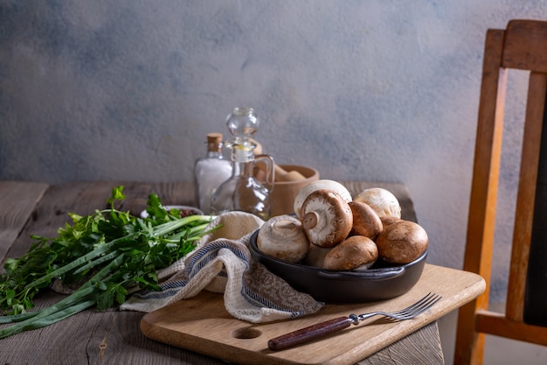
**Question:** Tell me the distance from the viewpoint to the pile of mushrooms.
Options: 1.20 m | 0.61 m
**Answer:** 1.20 m

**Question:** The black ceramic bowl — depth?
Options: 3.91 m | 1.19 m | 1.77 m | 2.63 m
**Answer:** 1.19 m

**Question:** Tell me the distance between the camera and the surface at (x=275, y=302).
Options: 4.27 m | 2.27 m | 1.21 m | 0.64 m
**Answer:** 1.21 m

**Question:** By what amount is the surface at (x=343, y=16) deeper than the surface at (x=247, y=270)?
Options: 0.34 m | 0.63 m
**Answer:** 0.63 m

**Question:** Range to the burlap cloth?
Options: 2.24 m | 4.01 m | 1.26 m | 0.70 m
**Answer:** 1.26 m

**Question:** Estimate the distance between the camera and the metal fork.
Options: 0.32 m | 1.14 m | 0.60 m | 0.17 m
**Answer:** 1.14 m

